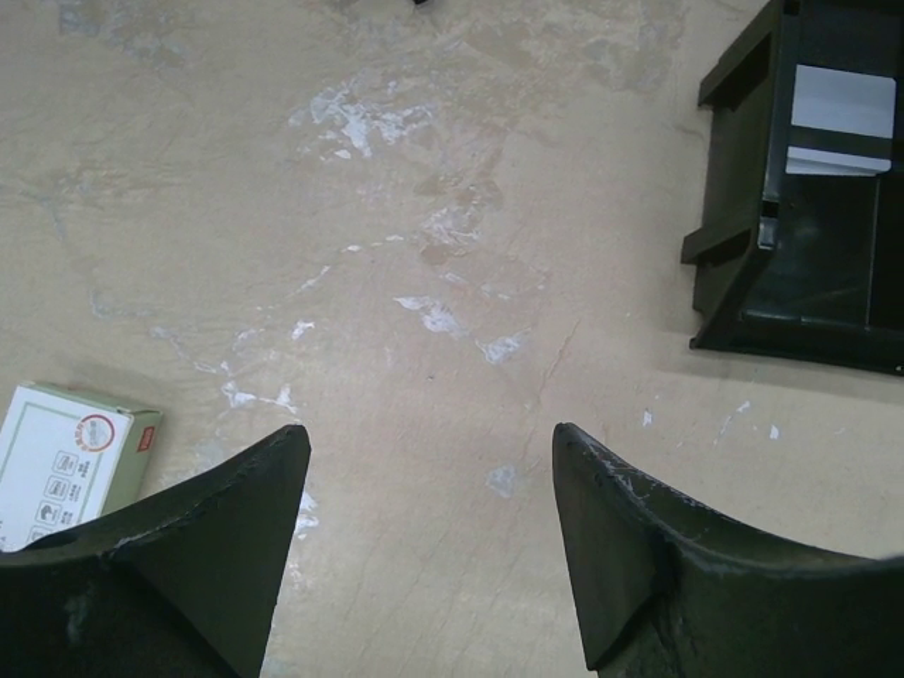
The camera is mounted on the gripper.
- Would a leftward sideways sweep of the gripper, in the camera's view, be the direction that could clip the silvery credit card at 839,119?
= no
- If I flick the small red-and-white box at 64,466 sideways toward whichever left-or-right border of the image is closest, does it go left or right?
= left
